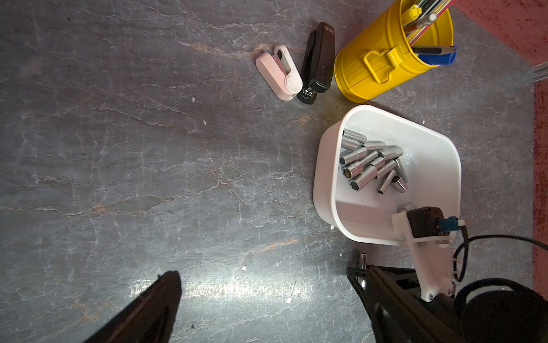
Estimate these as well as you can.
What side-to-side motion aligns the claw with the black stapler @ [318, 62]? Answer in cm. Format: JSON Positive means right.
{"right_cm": 6.3}
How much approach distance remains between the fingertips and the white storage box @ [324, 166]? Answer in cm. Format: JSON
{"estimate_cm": 16.8}
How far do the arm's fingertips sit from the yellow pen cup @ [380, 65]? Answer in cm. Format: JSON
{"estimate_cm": 27.4}
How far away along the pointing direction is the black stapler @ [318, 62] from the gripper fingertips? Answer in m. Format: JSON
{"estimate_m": 0.228}
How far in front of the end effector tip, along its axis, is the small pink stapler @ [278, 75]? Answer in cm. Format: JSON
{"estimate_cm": 22.1}
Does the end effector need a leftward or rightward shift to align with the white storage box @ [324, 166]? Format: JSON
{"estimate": "right"}
